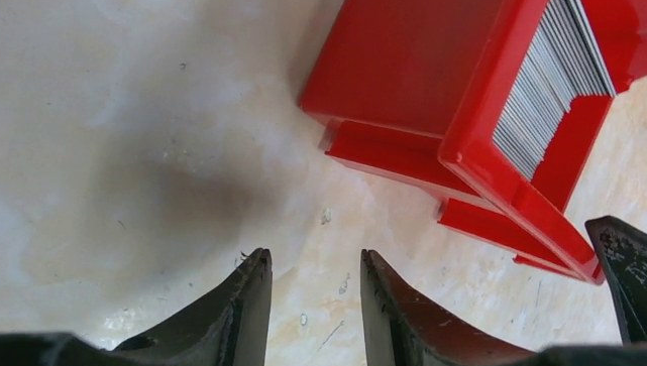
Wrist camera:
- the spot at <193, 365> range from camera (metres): 0.06
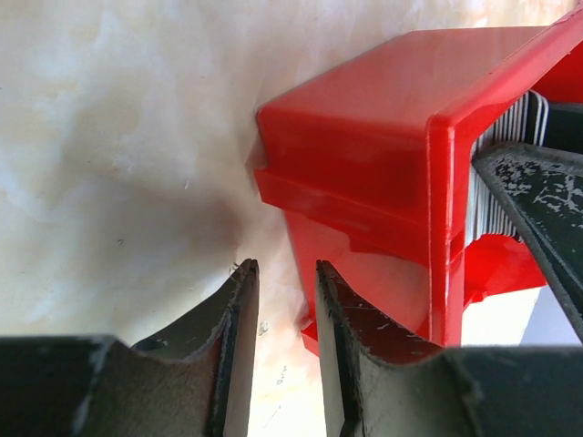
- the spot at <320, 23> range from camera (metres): 0.15
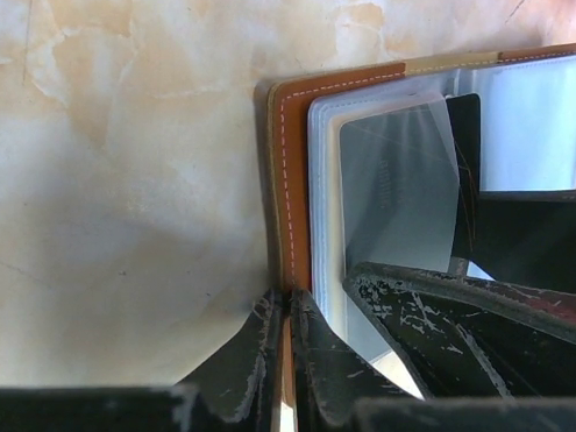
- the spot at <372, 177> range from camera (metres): 0.15
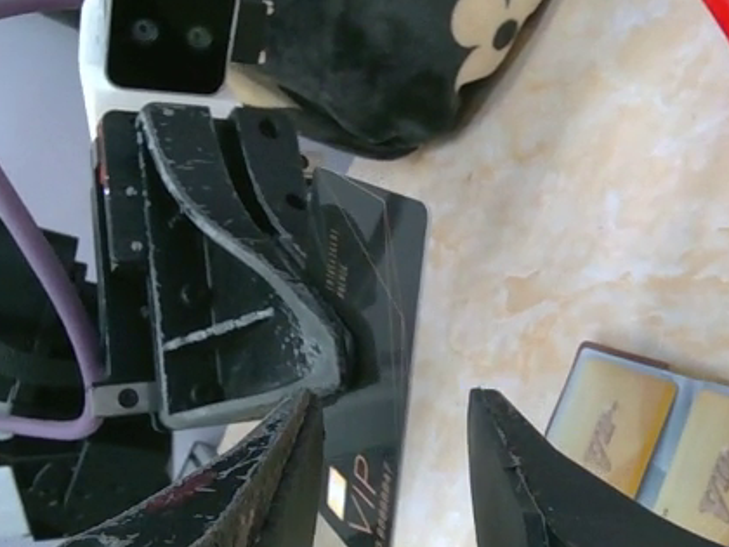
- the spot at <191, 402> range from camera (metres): 0.22
